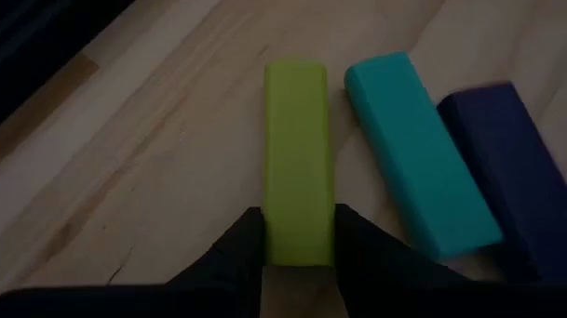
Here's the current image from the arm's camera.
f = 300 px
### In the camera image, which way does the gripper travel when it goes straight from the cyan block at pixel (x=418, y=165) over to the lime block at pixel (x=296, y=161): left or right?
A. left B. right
A.

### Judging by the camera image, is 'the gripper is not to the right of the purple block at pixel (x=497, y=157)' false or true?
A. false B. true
B.

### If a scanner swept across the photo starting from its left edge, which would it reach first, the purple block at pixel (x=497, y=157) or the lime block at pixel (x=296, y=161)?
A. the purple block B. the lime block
B.

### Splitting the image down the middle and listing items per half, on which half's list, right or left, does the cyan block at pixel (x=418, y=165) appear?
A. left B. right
B.

